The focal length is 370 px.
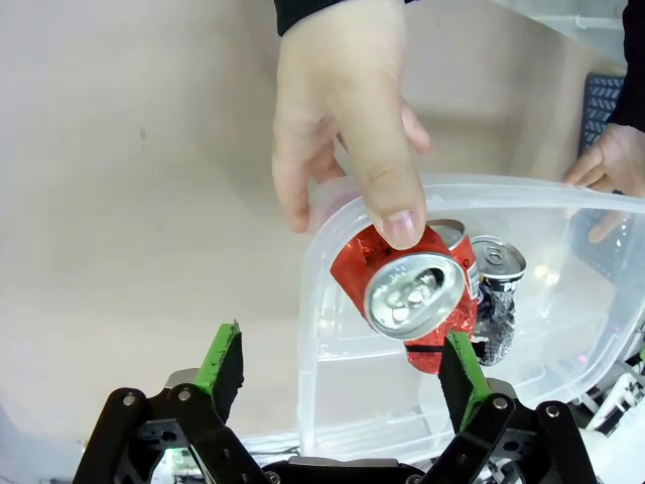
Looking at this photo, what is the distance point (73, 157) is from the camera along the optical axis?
278 millimetres

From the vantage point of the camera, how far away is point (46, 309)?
0.329 m

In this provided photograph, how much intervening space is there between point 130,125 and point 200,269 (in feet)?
0.522

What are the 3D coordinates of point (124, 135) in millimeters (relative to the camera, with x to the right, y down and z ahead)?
(-178, -101, 286)

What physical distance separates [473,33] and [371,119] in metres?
0.285

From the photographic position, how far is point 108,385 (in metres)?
0.391

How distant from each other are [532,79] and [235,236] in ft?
1.288

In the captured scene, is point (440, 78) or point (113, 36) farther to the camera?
point (440, 78)

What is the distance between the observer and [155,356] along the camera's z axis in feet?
1.278

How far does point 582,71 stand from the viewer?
37.0 cm

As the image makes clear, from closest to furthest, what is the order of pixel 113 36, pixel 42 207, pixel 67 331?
1. pixel 113 36
2. pixel 42 207
3. pixel 67 331

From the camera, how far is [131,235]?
32.5 cm

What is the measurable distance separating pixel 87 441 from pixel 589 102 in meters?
0.886

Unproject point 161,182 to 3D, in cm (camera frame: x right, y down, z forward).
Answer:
(-14.9, -6.0, 31.3)

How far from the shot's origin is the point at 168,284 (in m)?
0.358

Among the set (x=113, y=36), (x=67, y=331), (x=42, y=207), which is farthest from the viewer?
(x=67, y=331)

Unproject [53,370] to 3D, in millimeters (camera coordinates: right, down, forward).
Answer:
(-346, 159, 362)

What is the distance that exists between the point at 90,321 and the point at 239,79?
304mm

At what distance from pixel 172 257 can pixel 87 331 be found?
0.149 metres

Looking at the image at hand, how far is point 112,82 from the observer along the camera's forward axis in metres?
0.262

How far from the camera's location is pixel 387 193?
143 mm

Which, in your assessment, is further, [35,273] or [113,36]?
[35,273]

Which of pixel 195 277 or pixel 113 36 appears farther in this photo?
pixel 195 277
